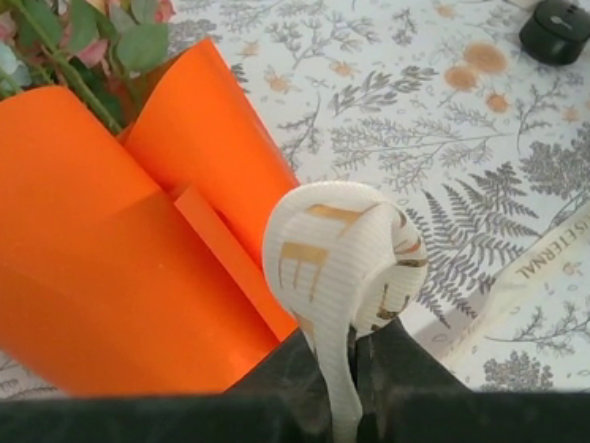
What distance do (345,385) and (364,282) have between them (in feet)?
0.053

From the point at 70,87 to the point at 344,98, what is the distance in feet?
0.674

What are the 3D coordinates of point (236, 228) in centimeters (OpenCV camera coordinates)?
(-3.0, 0.4, 32.5)

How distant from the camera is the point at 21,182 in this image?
0.997 ft

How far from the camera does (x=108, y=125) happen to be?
38.7cm

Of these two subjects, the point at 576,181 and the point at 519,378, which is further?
the point at 576,181

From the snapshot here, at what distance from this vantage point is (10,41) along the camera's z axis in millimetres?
406

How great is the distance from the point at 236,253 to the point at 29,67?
21.3 cm

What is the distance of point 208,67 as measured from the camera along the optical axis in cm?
34.9

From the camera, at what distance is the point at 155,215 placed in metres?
0.308

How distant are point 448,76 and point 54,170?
1.139 ft

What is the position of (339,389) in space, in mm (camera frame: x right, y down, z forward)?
(6, 23, 83)

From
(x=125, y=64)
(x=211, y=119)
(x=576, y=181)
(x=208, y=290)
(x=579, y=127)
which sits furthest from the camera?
(x=579, y=127)

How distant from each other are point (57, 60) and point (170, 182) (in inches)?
5.21

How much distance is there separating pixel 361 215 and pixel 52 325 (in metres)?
0.248

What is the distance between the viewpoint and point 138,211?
0.306 metres

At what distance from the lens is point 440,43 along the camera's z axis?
551 mm

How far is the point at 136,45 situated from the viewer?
433mm

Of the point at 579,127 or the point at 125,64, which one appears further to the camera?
the point at 579,127

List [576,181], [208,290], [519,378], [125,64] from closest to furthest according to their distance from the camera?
[208,290] < [519,378] < [125,64] < [576,181]

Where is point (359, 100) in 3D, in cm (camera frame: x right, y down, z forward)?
(5.3, -9.8, 50.1)

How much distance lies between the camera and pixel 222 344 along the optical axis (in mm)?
296
